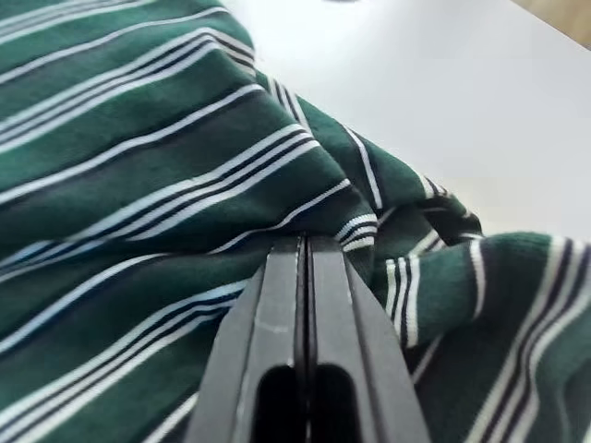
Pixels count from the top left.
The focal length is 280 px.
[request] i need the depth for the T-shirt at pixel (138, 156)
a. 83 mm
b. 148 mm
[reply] a
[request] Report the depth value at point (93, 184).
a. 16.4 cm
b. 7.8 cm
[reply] b
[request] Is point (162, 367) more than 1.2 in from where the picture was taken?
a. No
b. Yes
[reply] b
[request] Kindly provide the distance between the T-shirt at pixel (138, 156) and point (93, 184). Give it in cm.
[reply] 1.4 cm
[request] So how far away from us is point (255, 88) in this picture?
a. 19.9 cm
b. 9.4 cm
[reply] b
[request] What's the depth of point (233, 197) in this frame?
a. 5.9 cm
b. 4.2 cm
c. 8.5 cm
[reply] c
